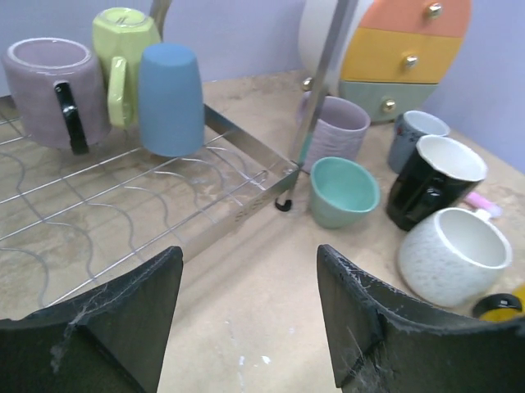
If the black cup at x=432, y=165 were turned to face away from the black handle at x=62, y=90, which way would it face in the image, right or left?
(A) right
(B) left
A

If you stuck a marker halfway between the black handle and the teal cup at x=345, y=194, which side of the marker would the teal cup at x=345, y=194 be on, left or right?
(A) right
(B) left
A

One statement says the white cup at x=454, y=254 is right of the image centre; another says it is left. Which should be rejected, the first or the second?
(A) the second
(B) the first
A

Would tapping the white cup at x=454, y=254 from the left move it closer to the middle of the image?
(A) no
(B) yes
A

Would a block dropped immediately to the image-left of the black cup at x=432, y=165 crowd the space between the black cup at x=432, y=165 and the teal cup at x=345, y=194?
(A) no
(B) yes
B

